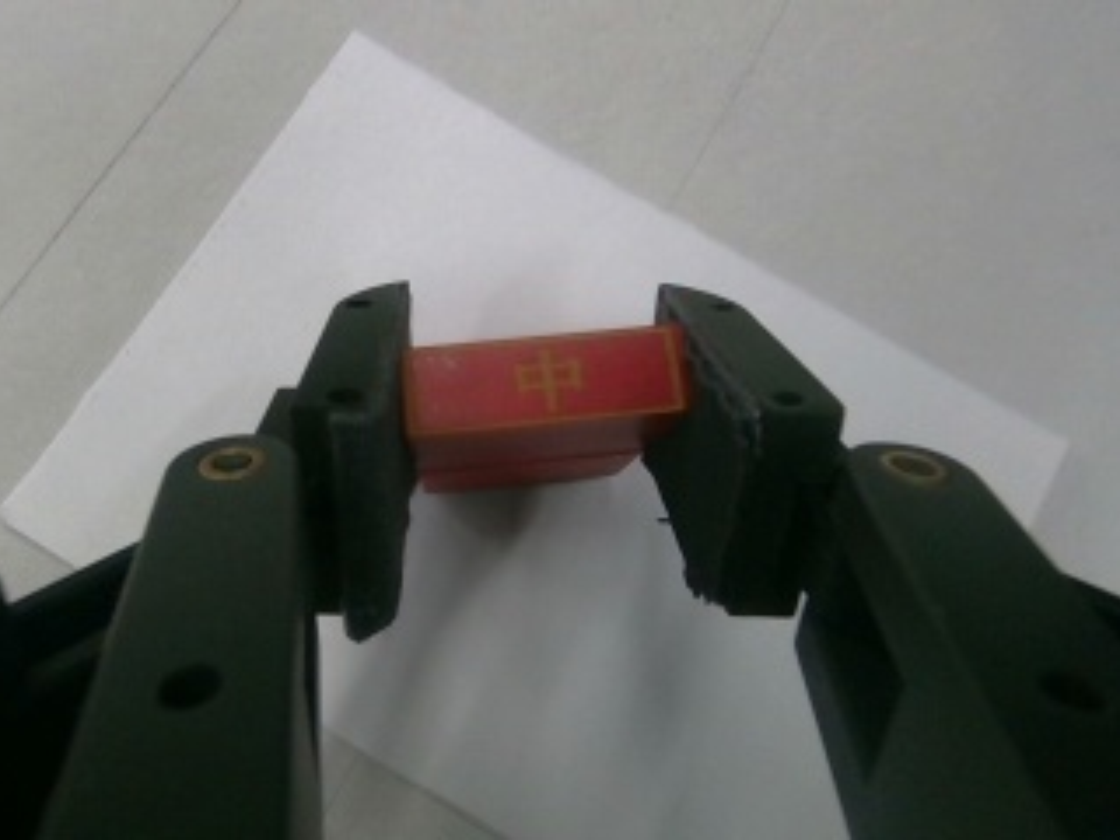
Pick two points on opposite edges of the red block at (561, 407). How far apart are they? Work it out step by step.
Physical size ≈ 3.6 cm
Opposite edges: (408, 421), (687, 396)
Size in pixels = √((687 − 408)² + (421 − 396)²) = 280 px
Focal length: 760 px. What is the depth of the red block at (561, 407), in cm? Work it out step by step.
Distance from the camera = focal length × physical size / size in pixels = 760 × 3.6 / 280 = 9.8 cm
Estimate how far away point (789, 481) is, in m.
0.082
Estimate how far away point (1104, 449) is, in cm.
13.5
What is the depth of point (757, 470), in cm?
8.1
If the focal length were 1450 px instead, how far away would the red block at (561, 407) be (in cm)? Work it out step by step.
Distance from the camera = focal length × physical size / size in pixels = 1450 × 3.6 / 280 = 18.6 cm
